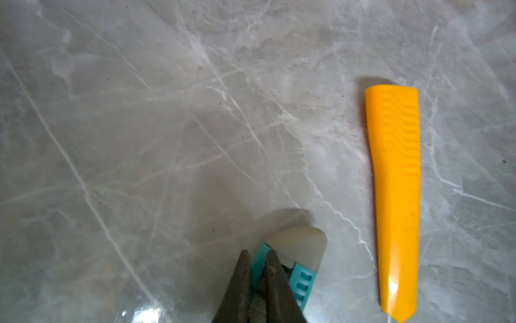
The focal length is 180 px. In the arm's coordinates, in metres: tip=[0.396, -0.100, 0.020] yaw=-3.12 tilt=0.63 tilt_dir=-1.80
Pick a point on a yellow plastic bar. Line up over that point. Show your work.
Yellow plastic bar: at (391, 101)
Going straight down, the gripper lands at: (256, 261)
Offset right in the image ≈ 0.087 m
Offset up in the image ≈ 0.086 m
Image right, in the arm's axes = (cos(yaw), sin(yaw)) = (cos(-3.12), sin(-3.12)) = (-1.000, -0.022)
Image up, in the arm's axes = (-sin(yaw), cos(yaw)) = (0.022, -1.000)
Move = offset right * image right + offset up * image up = 0.087 * (-1.000, -0.022) + 0.086 * (0.022, -1.000) = (-0.085, -0.088) m
Goal = tip + move = (0.396, -0.100) + (-0.085, -0.088) = (0.311, -0.188) m
Length of the move = sqrt((-0.085)^2 + (-0.088)^2) = 0.122 m
Lined up already (within 0.02 m)? 0.122 >= 0.02, so no
